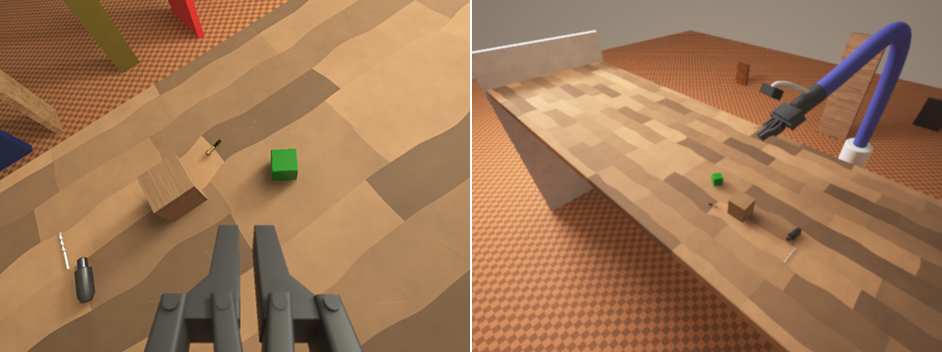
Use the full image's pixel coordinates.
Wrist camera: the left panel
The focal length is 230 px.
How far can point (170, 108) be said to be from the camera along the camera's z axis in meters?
0.35

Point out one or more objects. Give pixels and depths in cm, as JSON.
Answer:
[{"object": "cube", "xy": [284, 164], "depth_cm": 25.1}, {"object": "bolt", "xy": [213, 147], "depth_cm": 30.3}, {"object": "plug", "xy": [84, 280], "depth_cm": 25.6}]

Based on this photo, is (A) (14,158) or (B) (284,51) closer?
(B) (284,51)

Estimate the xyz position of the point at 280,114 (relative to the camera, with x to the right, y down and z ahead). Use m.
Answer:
(0.061, -0.082, 0.310)

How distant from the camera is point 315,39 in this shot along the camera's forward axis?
35.1 cm

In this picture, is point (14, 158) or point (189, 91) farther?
point (14, 158)

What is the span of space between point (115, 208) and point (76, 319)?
0.417 feet

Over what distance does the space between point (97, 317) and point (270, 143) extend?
0.927 feet

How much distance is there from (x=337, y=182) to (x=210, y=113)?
194 millimetres

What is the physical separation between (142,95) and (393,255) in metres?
0.40

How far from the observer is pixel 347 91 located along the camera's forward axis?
305 millimetres

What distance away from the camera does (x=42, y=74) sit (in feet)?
6.27

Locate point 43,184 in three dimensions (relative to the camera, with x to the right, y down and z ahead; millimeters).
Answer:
(-281, 13, 338)

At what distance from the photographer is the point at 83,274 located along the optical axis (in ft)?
0.85

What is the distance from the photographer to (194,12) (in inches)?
61.19

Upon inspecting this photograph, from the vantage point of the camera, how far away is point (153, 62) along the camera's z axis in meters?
1.72

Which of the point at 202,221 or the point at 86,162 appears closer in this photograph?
the point at 202,221

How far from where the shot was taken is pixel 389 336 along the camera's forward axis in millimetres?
203
